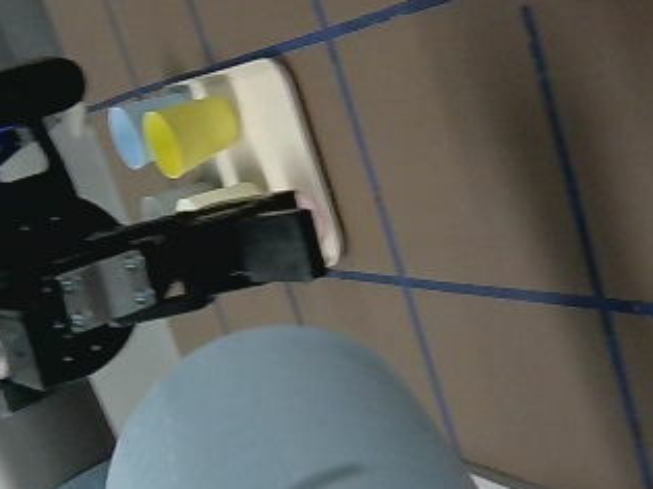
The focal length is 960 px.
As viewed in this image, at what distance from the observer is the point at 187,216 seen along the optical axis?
0.332 meters

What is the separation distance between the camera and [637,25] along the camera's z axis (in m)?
0.582

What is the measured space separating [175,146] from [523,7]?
471 mm

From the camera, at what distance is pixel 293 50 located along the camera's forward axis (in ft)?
2.963

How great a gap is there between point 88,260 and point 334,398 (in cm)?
16.7

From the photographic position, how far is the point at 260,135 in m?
1.018

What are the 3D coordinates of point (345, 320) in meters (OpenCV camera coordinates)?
(0.020, 0.081, 1.032)

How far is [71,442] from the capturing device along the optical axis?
0.445 meters

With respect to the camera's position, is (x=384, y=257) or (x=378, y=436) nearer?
(x=378, y=436)

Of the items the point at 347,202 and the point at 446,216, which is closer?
the point at 446,216

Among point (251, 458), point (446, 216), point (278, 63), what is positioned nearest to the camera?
point (251, 458)

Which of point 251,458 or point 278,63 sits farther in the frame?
point 278,63

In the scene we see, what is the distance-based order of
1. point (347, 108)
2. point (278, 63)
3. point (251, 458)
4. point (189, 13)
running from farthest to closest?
point (189, 13) > point (278, 63) > point (347, 108) > point (251, 458)

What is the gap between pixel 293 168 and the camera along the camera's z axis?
38.83 inches

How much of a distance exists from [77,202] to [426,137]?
470 mm

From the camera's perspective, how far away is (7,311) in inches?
11.91

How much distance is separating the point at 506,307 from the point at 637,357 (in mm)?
128

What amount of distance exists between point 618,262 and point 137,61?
740mm

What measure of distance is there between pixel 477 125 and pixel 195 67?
1.484 feet

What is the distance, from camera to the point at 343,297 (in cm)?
101.7

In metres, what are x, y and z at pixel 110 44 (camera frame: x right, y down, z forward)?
(-0.284, -0.264, 1.262)

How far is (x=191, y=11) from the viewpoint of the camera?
1.036m

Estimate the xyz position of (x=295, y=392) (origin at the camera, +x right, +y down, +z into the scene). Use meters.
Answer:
(-0.006, 0.027, 0.174)
